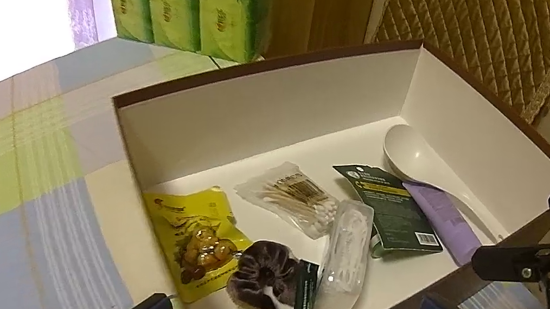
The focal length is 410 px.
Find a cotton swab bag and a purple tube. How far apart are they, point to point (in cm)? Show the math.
Cotton swab bag: pixel (289, 197), depth ≈ 37.0 cm
Purple tube: pixel (446, 219), depth ≈ 37.7 cm
Difference in the image plane ≈ 15.4 cm
Depth difference = 37.7 - 37.0 = 0.7 cm
Straight-line distance = sqrt(difference in the image plane^2 + depth difference^2) = sqrt(15.4^2 + 0.7^2) = 15.4 cm
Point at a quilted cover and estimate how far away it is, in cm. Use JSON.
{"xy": [479, 13], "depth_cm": 66.3}
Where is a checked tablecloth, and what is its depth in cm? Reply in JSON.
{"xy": [7, 208], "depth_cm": 34.6}
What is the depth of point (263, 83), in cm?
36.1
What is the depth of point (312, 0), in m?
0.798
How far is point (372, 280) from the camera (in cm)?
35.1
